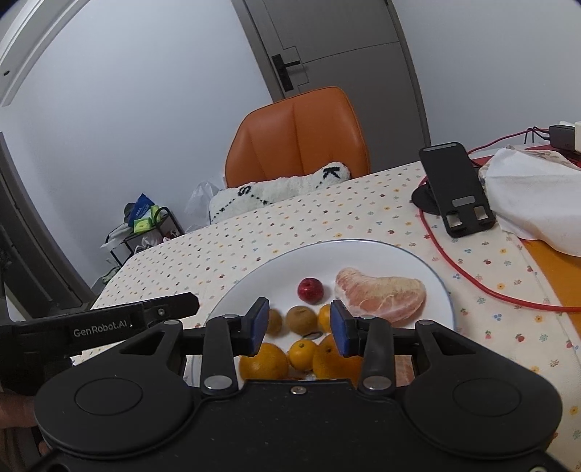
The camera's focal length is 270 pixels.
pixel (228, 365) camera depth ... 0.064 m
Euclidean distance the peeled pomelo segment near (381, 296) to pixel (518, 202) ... 0.180 m
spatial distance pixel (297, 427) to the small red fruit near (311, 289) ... 0.204 m
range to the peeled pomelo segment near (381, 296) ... 0.199 m
